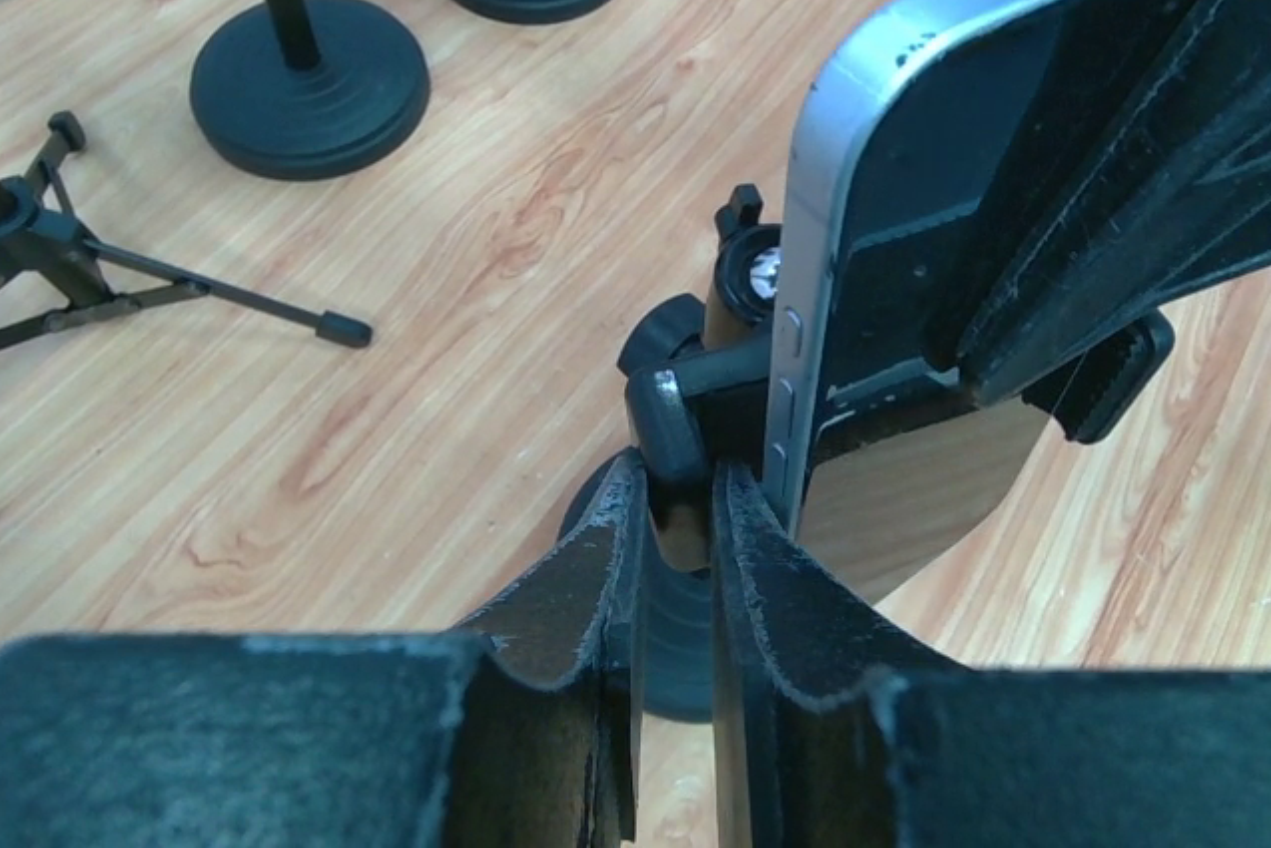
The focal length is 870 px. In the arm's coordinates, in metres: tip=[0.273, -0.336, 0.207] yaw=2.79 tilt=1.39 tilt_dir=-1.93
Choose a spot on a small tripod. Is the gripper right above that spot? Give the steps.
Small tripod: pixel (2, 238)
Spot straight below the gripper: (683, 478)
Error right in the image ≈ -0.234 m
Error up in the image ≈ 0.128 m
Image right, in the arm's axes = (cos(yaw), sin(yaw)) = (cos(2.79), sin(2.79)) = (-0.939, 0.344)
Image up, in the arm's axes = (-sin(yaw), cos(yaw)) = (-0.344, -0.939)
Move = error right × image right + error up × image up = -0.234 × (-0.939, 0.344) + 0.128 × (-0.344, -0.939) = (0.176, -0.201) m
New position = tip + move = (0.273, -0.336) + (0.176, -0.201) = (0.449, -0.537) m
Length of the move = √(0.176² + (-0.201)²) = 0.267 m
Lined up (within 0.02 m)? 0.267 ≥ 0.02, so no
